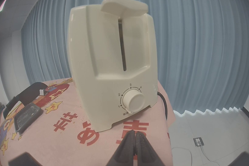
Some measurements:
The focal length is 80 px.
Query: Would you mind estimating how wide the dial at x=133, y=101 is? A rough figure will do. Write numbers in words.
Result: three centimetres
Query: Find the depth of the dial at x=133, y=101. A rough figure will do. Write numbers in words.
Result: ten centimetres
